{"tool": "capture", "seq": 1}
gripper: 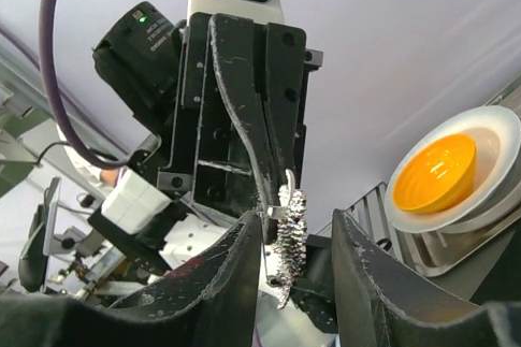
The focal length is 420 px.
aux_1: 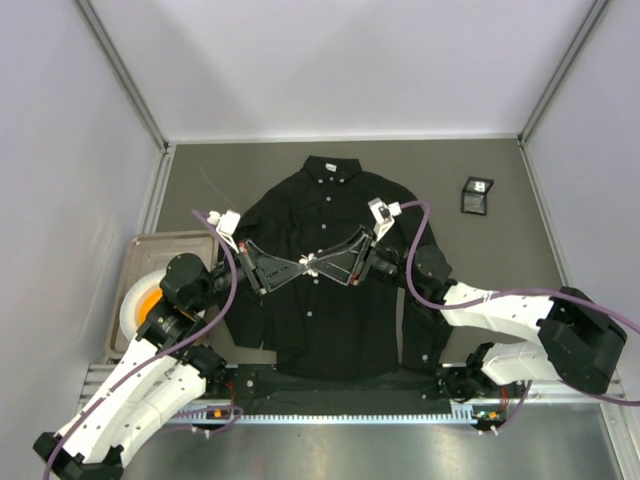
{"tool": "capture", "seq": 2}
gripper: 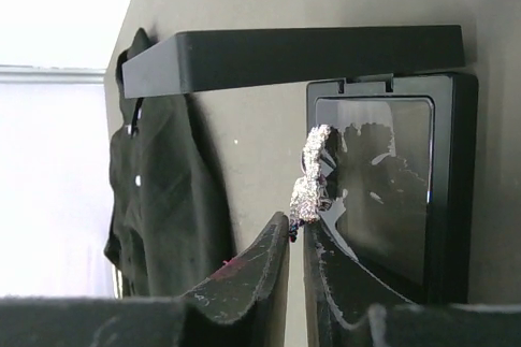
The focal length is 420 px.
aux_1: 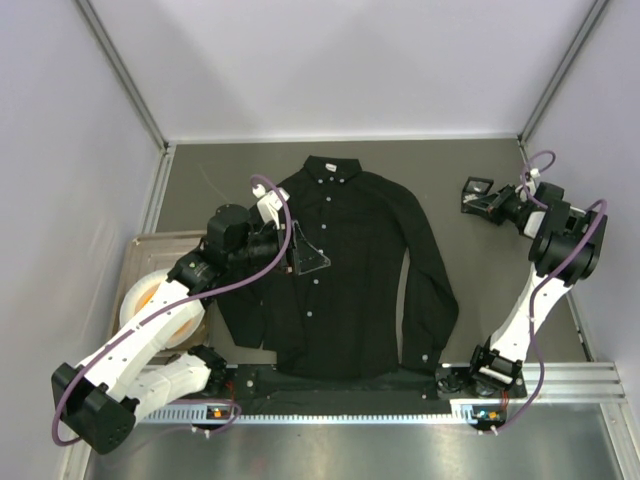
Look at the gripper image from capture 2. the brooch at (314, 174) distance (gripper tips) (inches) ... 0.8
